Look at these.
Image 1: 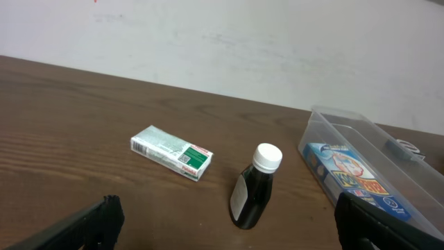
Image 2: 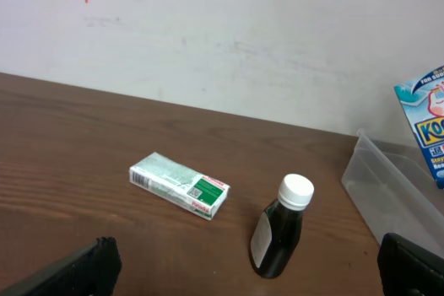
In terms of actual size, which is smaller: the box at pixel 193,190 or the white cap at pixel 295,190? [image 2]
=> The white cap
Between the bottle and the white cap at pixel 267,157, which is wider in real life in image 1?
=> The bottle
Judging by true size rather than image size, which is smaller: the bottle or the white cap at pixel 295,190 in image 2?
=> The white cap
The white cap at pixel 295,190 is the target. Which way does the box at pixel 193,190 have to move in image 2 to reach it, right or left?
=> Right
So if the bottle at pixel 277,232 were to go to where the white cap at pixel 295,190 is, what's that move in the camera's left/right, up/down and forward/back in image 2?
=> Right 0.014 m; up 0.043 m; back 0.018 m
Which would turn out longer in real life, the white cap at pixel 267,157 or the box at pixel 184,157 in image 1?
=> The box
